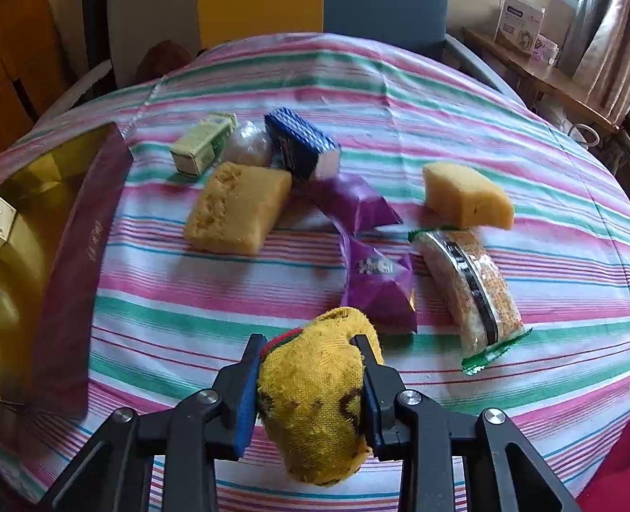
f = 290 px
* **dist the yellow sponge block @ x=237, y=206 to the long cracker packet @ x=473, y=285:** 16.4 centimetres
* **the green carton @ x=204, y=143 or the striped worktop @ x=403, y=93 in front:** The green carton
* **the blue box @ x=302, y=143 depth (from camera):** 19.9 centimetres
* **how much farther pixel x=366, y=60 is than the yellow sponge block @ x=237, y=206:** 13.4 centimetres
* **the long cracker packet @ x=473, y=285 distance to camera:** 16.2 centimetres
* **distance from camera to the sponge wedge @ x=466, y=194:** 18.6 centimetres
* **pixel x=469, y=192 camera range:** 18.6 centimetres
